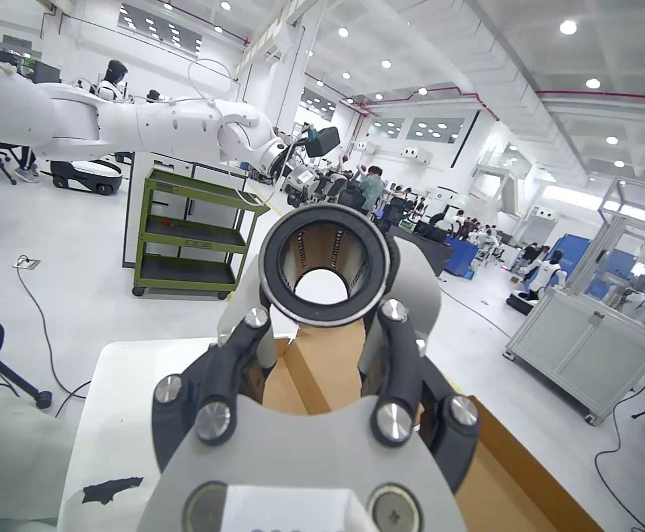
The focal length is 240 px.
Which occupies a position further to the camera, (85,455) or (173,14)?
(173,14)

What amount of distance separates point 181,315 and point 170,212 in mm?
708

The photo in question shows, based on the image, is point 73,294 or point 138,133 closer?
point 138,133

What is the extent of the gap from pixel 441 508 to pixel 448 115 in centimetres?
707.2

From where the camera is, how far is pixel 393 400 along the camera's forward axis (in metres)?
0.061

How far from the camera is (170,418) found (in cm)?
6.4

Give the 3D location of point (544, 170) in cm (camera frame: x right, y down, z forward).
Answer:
(545.0, -201.0, 523.4)

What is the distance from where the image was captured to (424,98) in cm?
555.3

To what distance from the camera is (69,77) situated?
15.446 ft

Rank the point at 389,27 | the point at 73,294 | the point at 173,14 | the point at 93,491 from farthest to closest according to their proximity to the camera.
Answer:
1. the point at 173,14
2. the point at 389,27
3. the point at 73,294
4. the point at 93,491

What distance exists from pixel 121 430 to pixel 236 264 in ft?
5.465

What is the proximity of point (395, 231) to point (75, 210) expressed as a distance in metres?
3.809

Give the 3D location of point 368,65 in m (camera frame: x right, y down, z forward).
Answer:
(1.153, -3.993, 4.862)

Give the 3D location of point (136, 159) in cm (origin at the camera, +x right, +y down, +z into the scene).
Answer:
(-109.0, -59.0, 144.4)

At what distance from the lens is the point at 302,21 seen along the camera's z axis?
11.374ft

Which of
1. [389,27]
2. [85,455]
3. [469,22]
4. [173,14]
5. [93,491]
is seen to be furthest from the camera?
[173,14]

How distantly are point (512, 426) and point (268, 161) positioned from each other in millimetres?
2234

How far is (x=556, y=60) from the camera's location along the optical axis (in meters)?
2.749

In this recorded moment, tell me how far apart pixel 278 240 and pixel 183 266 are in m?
1.868

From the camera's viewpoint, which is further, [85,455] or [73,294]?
[73,294]

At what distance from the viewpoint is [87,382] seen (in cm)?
96.3

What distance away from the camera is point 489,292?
4206 millimetres

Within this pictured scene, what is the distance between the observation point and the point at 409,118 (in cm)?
606.1
